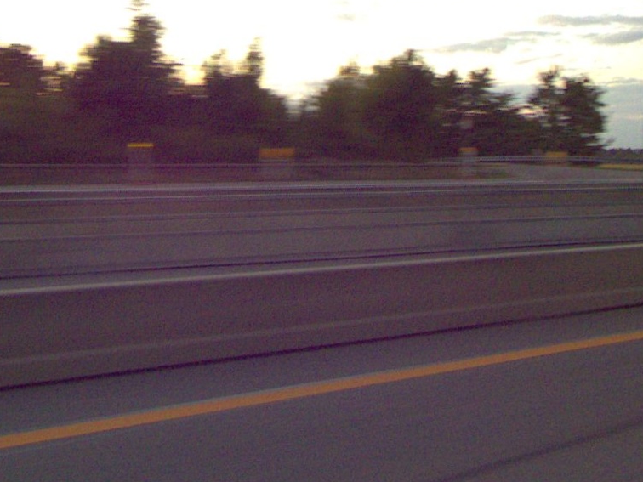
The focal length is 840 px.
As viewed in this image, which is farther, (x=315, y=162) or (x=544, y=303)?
(x=315, y=162)

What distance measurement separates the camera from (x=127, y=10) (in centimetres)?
4209

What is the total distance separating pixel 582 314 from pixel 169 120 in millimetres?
33717

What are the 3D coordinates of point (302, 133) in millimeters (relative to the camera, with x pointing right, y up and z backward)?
(-1048, 5496, -44402)

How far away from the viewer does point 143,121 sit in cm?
3794

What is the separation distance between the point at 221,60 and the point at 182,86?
3.48 metres

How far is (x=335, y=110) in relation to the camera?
4484 cm

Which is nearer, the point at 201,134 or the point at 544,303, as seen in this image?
the point at 544,303

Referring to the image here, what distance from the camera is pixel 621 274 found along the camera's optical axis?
8.32 m

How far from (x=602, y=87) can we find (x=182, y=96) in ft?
124

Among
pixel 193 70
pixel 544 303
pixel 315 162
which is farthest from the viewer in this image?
pixel 193 70

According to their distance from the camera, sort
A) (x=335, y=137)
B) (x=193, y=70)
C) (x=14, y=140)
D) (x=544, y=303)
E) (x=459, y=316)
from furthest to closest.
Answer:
(x=335, y=137) > (x=193, y=70) > (x=14, y=140) > (x=544, y=303) > (x=459, y=316)

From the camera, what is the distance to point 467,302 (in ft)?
23.3

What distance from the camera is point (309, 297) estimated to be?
6064 millimetres

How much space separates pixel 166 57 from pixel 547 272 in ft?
108

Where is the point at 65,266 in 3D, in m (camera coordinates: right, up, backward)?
(-2.88, -0.29, -9.19)

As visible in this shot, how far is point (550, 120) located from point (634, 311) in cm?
6434

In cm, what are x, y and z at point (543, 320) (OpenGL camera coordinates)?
(182, -61, -747)

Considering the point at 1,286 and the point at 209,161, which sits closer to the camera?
the point at 1,286

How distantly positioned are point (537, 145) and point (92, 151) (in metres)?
43.4

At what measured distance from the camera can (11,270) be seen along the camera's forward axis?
887 cm

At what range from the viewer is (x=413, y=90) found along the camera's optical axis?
49.2m

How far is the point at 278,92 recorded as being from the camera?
47.9 m
